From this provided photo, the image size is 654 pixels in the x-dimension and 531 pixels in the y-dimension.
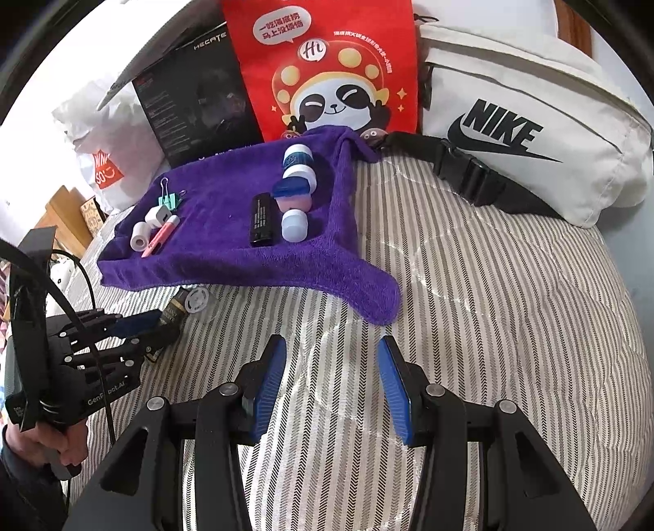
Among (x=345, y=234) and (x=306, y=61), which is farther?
(x=306, y=61)

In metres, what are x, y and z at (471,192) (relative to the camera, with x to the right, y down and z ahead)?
(0.144, -0.087, 0.220)

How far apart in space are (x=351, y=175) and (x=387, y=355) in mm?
197

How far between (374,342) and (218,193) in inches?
11.21

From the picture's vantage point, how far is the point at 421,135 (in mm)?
279

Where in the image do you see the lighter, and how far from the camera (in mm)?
(174, 313), 193 mm

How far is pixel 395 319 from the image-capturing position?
0.17 m

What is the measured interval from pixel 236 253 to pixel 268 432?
13.0cm

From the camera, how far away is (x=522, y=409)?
11.2 centimetres

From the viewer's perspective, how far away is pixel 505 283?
16.9 centimetres

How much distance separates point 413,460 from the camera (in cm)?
11.3

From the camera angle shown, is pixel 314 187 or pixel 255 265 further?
pixel 314 187

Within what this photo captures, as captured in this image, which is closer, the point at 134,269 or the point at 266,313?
the point at 266,313

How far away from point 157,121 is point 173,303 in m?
0.35

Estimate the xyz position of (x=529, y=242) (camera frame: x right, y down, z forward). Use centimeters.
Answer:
(19.4, -3.4, 18.9)

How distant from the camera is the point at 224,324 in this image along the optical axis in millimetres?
190

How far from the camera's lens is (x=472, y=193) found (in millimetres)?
221

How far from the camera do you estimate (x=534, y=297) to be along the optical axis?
0.16m
